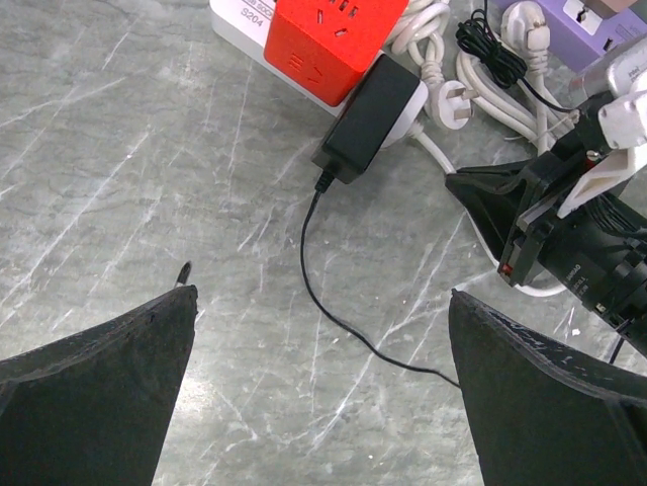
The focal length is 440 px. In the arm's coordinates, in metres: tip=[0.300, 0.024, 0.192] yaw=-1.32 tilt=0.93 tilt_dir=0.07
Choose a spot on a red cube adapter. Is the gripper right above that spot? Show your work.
Red cube adapter: pixel (329, 34)
Going straight down, the gripper lands at: (273, 274)
Offset right in the picture ≈ 0.019 m
Offset up in the picture ≈ 0.134 m
Picture right, in the arm's axes = (cos(yaw), sin(yaw)) = (cos(-1.32), sin(-1.32)) = (0.248, -0.969)
Picture up, in the arm's axes = (-sin(yaw), cos(yaw)) = (0.969, 0.248)
Move = offset right × picture right + offset up × picture up = 0.019 × (0.248, -0.969) + 0.134 × (0.969, 0.248) = (0.135, 0.015) m
Target = tip + move = (0.300, 0.024) + (0.135, 0.015) = (0.435, 0.039) m
Distance to move = √(0.135² + 0.015²) = 0.136 m
Lined up (within 0.02 m)? 0.136 ≥ 0.02, so no
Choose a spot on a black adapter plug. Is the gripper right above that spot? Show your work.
Black adapter plug: pixel (353, 141)
Going straight down, the gripper lands at: (273, 274)
Offset right in the picture ≈ 0.039 m
Offset up in the picture ≈ 0.082 m
Picture right, in the arm's axes = (cos(yaw), sin(yaw)) = (cos(-1.32), sin(-1.32)) = (0.248, -0.969)
Picture up, in the arm's axes = (-sin(yaw), cos(yaw)) = (0.969, 0.248)
Move = offset right × picture right + offset up × picture up = 0.039 × (0.248, -0.969) + 0.082 × (0.969, 0.248) = (0.089, -0.017) m
Target = tip + move = (0.300, 0.024) + (0.089, -0.017) = (0.389, 0.007) m
Distance to move = √(0.089² + (-0.017)²) = 0.091 m
Lined up (within 0.02 m)? 0.091 ≥ 0.02, so no
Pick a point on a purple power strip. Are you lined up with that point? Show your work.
Purple power strip: pixel (579, 46)
Going straight down, the gripper lands at: (273, 274)
Offset right in the picture ≈ 0.239 m
Offset up in the picture ≈ 0.186 m
Picture right, in the arm's axes = (cos(yaw), sin(yaw)) = (cos(-1.32), sin(-1.32)) = (0.248, -0.969)
Picture up, in the arm's axes = (-sin(yaw), cos(yaw)) = (0.969, 0.248)
Move = offset right × picture right + offset up × picture up = 0.239 × (0.248, -0.969) + 0.186 × (0.969, 0.248) = (0.240, -0.185) m
Target = tip + move = (0.300, 0.024) + (0.240, -0.185) = (0.540, -0.161) m
Distance to move = √(0.240² + (-0.185)²) = 0.303 m
Lined up (within 0.02 m)? 0.303 ≥ 0.02, so no
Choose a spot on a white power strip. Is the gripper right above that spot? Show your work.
White power strip: pixel (243, 24)
Going straight down, the gripper lands at: (273, 274)
Offset right in the picture ≈ -0.026 m
Offset up in the picture ≈ 0.166 m
Picture right, in the arm's axes = (cos(yaw), sin(yaw)) = (cos(-1.32), sin(-1.32)) = (0.248, -0.969)
Picture up, in the arm's axes = (-sin(yaw), cos(yaw)) = (0.969, 0.248)
Move = offset right × picture right + offset up × picture up = -0.026 × (0.248, -0.969) + 0.166 × (0.969, 0.248) = (0.154, 0.066) m
Target = tip + move = (0.300, 0.024) + (0.154, 0.066) = (0.454, 0.090) m
Distance to move = √(0.154² + 0.066²) = 0.168 m
Lined up (within 0.02 m)? 0.168 ≥ 0.02, so no
